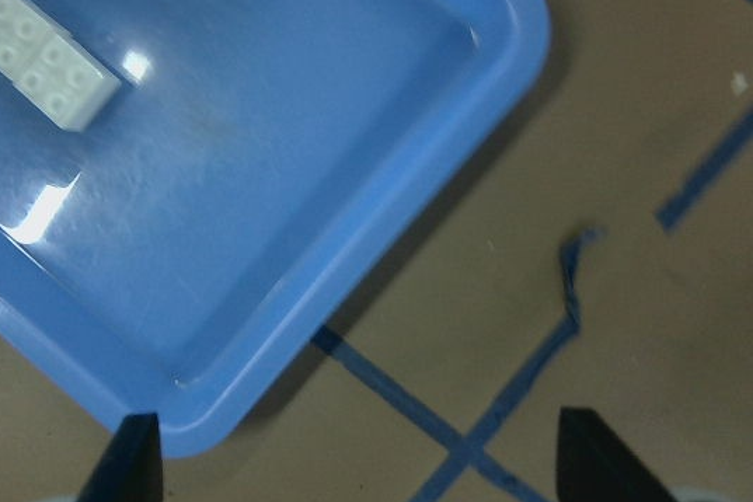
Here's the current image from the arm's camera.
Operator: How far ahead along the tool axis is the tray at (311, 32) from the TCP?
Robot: Around 155 millimetres.
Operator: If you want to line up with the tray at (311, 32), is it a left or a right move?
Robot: Left.
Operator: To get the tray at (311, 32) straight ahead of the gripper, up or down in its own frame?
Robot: Up.
